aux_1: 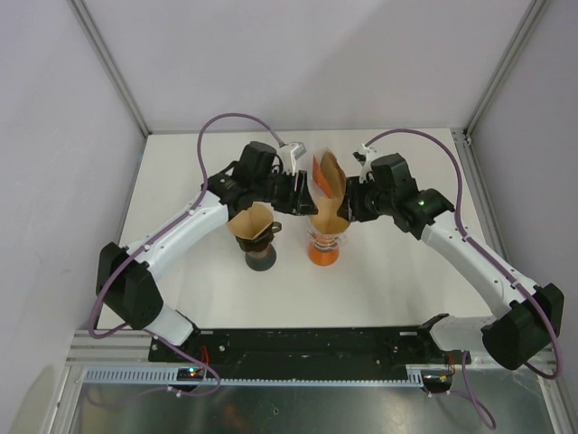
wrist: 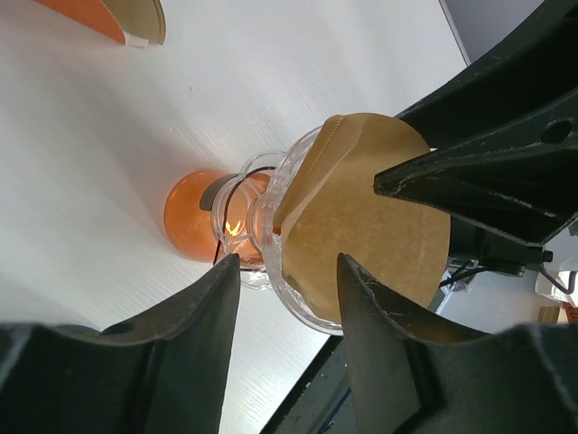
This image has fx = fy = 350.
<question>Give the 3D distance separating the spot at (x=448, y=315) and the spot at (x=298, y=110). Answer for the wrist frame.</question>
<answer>Measured point to point, the spot at (x=448, y=315) and the spot at (x=298, y=110) are 39.9 cm apart.</answer>
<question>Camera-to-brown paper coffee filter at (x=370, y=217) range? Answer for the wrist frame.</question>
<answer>The distance from the camera to the brown paper coffee filter at (x=370, y=217) is 17.5 cm.</answer>
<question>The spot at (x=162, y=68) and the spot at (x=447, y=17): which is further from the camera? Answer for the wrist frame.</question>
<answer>Of the two, the spot at (x=162, y=68) and the spot at (x=447, y=17), the farther is the spot at (x=447, y=17).</answer>
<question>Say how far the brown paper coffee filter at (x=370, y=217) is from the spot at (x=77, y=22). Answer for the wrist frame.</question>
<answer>From the brown paper coffee filter at (x=370, y=217) to the spot at (x=77, y=22) it is 28.6 cm.</answer>
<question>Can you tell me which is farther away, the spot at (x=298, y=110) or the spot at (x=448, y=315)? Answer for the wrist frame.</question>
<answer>Seen from the camera, of the spot at (x=298, y=110) and the spot at (x=448, y=315) the further one is the spot at (x=448, y=315).</answer>
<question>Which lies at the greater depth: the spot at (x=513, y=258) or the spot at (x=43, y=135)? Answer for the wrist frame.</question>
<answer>In terms of distance to the camera, between the spot at (x=513, y=258) and the spot at (x=43, y=135) the larger belongs to the spot at (x=513, y=258).</answer>
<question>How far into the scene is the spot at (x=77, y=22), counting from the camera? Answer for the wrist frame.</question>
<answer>The spot at (x=77, y=22) is at a depth of 28.3 cm.</answer>
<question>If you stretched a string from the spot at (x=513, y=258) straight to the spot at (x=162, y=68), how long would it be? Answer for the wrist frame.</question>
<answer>Measured point to point, the spot at (x=513, y=258) and the spot at (x=162, y=68) are 43.6 cm apart.</answer>
